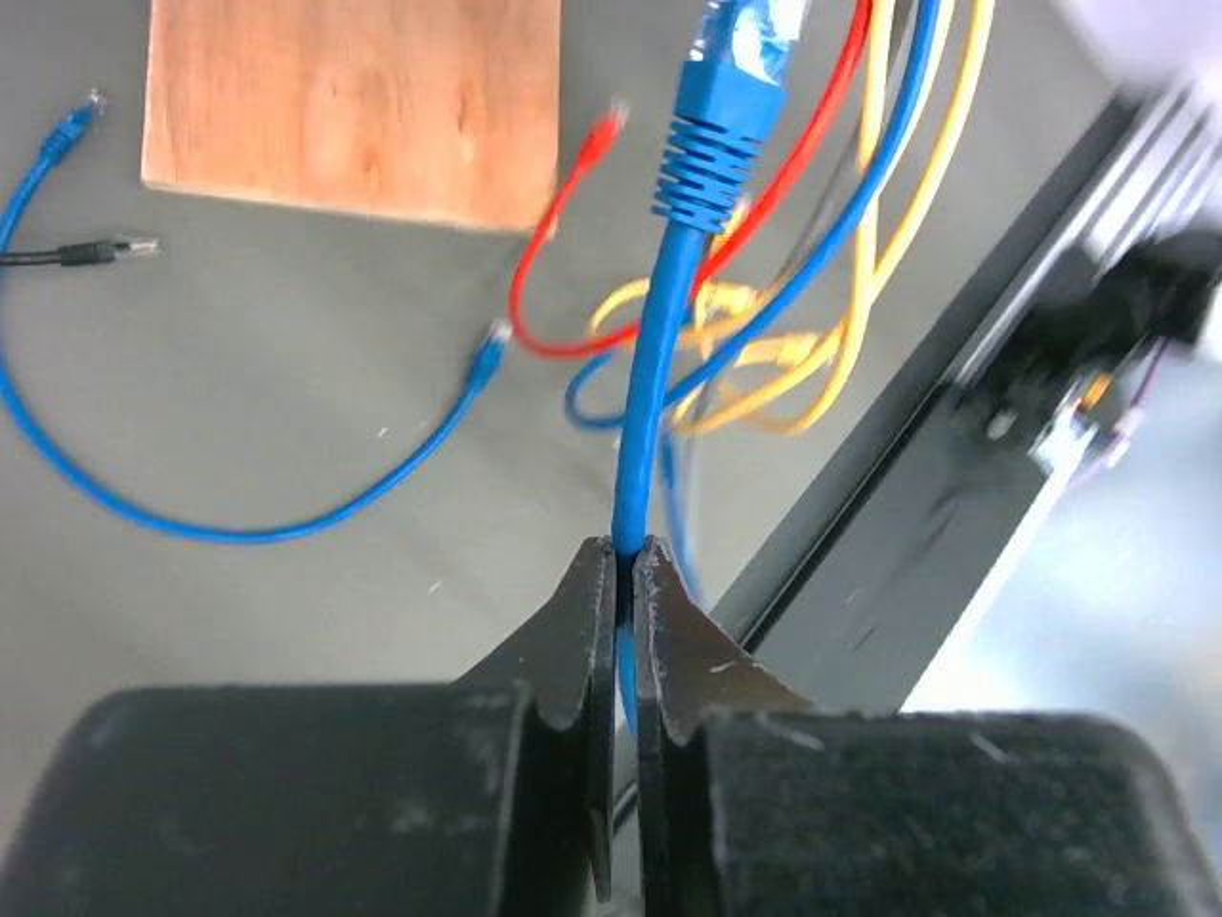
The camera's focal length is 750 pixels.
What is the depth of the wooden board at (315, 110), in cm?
40.9
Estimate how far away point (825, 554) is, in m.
0.512
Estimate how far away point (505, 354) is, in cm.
45.0
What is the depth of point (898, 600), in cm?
52.6
